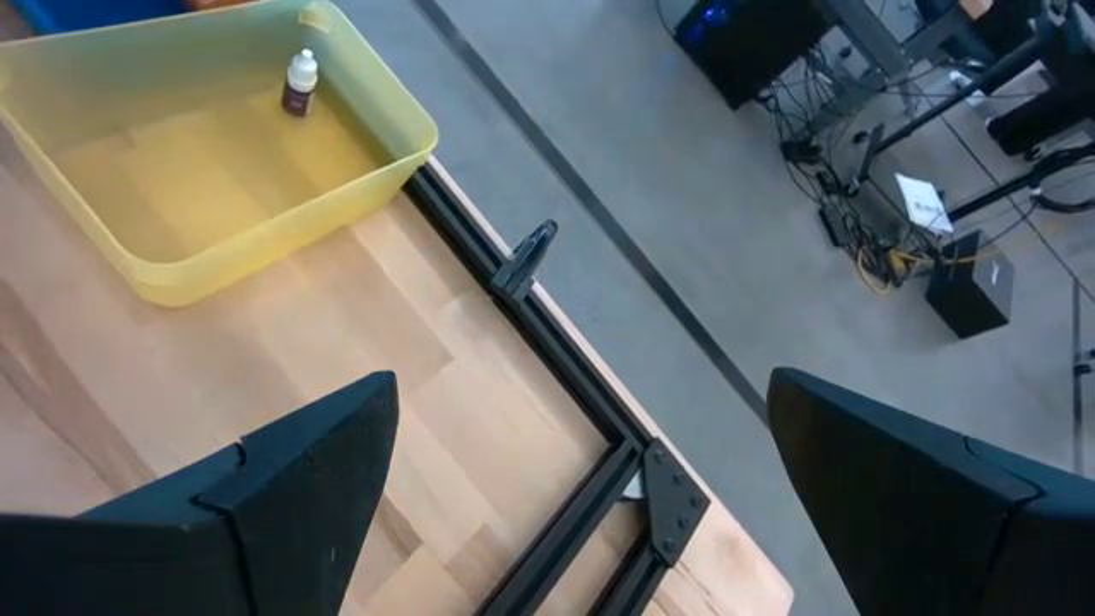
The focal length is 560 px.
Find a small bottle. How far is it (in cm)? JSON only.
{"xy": [301, 76], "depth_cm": 34.8}
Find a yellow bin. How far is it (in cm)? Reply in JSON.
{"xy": [202, 182], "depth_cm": 32.5}
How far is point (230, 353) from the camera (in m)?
0.29
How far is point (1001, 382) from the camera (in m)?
2.54
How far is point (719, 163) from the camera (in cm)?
218.6
